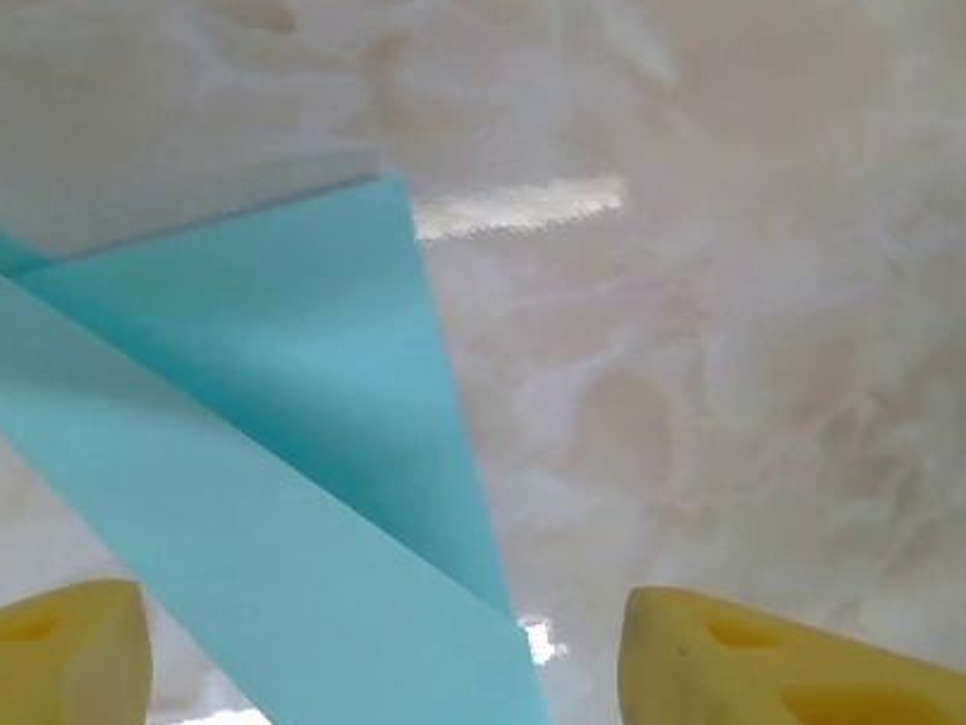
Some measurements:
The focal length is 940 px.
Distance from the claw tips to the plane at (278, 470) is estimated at 6.1 centimeters.
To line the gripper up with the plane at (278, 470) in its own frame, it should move 1.7 centimeters left and 2.1 centimeters down.
